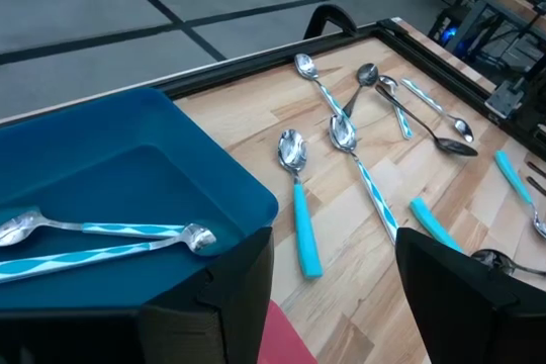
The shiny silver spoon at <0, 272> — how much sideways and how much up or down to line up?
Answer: Left: 23.1 centimeters, then down: 8.4 centimeters
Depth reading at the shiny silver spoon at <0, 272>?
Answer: 23.4 centimeters
